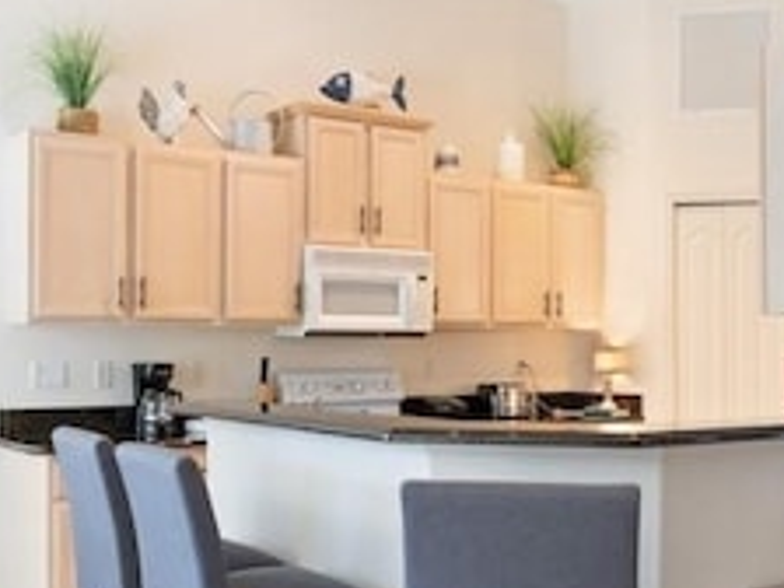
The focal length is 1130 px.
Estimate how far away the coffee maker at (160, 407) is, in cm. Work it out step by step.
Edge pixels: (156, 361), (158, 442)
Physical size ≈ 35.5 cm
Size in pixels = √((158 − 156)² + (442 − 361)²) = 81 px
Depth = focal length × physical size ÷ size in pixels = 1130 × 35.5 ÷ 81 = 495.2 cm
